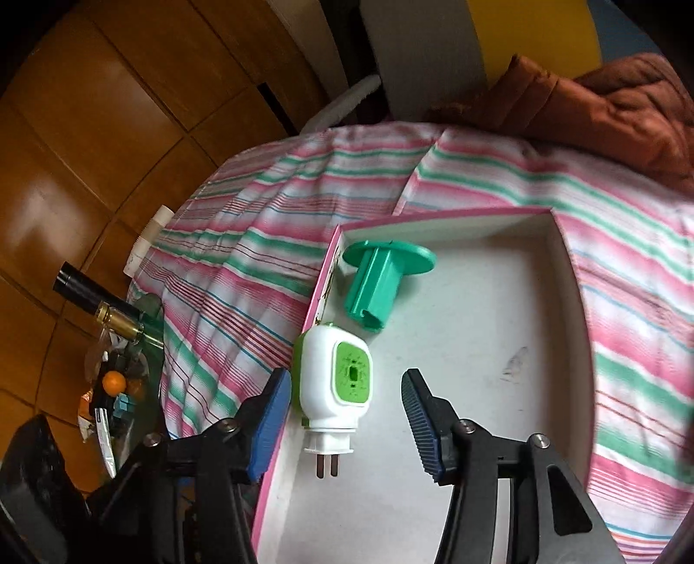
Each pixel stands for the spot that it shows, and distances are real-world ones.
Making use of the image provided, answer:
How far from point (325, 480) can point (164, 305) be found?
378mm

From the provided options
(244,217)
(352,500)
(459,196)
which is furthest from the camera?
(244,217)

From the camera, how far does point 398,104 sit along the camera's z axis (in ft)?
2.422

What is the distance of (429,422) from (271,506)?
0.447 feet

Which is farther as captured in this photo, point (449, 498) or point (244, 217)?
point (244, 217)

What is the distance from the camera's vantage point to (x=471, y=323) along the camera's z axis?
16.7cm

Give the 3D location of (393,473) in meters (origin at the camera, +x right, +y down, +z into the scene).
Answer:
(0.030, 0.105, 0.139)

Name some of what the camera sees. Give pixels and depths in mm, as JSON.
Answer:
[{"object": "box wall", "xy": [559, 242], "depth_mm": 138}, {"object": "teal flanged spool", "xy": [382, 277], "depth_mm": 177}]

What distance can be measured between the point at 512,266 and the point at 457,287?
47mm

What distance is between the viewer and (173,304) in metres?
0.365

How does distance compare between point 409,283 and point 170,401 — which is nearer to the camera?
point 409,283

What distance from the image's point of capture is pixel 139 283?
0.532 metres

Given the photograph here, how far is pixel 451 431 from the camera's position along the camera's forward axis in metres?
0.074

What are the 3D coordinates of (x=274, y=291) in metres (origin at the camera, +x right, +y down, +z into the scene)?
(-0.074, -0.012, 0.271)

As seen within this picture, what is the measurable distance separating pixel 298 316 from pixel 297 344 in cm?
8.4

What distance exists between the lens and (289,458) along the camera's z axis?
160 millimetres

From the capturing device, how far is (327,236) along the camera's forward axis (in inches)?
11.00

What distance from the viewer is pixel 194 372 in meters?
0.256
